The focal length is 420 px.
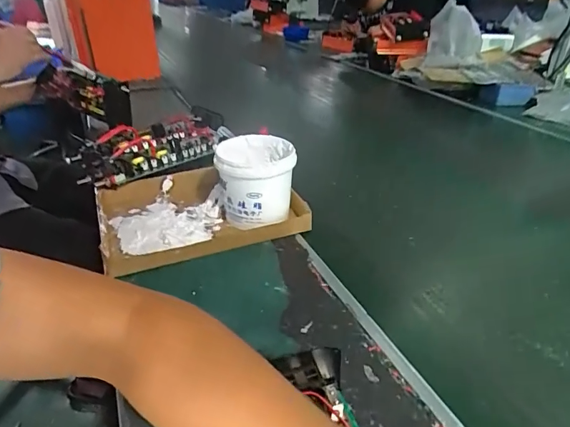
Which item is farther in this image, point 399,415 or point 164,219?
point 164,219

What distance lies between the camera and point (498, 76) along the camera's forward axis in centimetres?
147.0

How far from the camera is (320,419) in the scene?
0.265 metres

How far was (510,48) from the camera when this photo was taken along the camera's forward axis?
1.573m

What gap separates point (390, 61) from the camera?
1.751 metres

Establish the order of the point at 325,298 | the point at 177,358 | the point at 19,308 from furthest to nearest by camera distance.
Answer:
the point at 325,298 → the point at 177,358 → the point at 19,308

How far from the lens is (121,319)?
310 millimetres

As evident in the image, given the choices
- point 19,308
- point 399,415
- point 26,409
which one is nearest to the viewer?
point 19,308

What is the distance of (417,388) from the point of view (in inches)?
16.59

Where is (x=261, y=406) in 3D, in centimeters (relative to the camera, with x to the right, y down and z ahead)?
(-1.5, 12.3, 26.4)

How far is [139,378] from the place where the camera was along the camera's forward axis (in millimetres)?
293

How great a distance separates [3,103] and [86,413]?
2.874ft

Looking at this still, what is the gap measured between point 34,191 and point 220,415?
104.7cm

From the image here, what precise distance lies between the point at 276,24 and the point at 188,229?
2075 mm

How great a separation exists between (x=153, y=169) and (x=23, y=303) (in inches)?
20.26

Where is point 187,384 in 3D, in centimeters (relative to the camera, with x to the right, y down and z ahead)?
(-6.6, 11.6, 28.1)

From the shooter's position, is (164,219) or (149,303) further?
(164,219)

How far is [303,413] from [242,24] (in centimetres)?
274.3

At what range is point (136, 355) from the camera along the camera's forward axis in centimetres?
29.7

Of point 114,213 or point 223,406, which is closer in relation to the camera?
point 223,406

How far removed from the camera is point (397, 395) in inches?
16.25

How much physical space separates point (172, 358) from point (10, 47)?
0.825 m

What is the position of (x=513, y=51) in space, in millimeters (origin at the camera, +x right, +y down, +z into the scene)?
(872, -619, 1591)
